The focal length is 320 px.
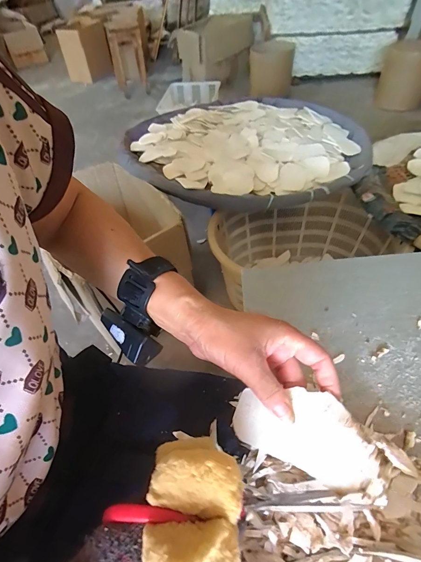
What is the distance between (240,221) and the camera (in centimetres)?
121.1

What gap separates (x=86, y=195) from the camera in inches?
13.59

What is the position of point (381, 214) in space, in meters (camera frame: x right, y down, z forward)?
(0.476, -0.176, 0.937)

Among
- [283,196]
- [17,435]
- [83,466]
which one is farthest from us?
[283,196]

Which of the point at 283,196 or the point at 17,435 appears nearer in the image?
the point at 17,435

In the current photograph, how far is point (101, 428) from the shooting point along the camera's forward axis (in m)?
0.324

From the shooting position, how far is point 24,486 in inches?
8.19

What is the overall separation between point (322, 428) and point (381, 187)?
997 millimetres

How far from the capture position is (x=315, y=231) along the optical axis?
1230mm

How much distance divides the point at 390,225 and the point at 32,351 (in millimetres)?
969

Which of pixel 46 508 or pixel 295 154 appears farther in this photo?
pixel 295 154

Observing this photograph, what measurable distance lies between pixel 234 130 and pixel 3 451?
4.654 ft

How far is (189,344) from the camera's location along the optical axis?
0.931 ft

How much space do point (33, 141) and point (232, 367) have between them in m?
0.225

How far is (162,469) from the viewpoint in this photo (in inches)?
7.34

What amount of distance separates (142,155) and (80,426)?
1.110 m

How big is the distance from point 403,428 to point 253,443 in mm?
182

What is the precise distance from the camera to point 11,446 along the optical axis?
0.162 m

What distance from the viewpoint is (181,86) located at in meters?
2.596

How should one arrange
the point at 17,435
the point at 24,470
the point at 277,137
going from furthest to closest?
1. the point at 277,137
2. the point at 24,470
3. the point at 17,435

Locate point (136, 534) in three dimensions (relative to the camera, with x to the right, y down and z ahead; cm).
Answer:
(-4.5, 15.5, 17.5)

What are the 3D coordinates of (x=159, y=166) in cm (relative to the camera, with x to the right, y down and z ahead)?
(-18.2, -39.3, 117.6)

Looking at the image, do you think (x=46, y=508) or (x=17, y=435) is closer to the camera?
(x=17, y=435)
